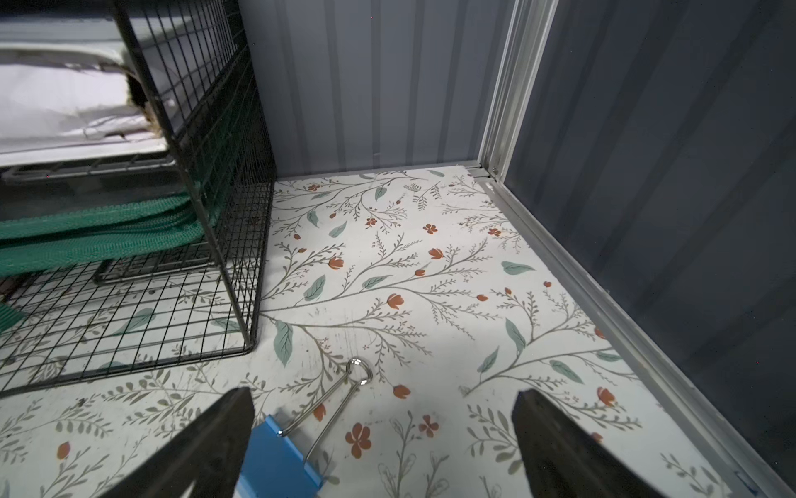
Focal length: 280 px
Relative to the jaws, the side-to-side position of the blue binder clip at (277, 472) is 5.9 cm to the left.
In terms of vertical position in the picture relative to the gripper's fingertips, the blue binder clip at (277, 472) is further down.
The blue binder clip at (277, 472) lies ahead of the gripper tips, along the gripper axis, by 2.0 cm.
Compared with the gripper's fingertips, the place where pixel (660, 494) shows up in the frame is lower.
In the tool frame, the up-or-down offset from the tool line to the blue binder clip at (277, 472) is 8.3 cm down.
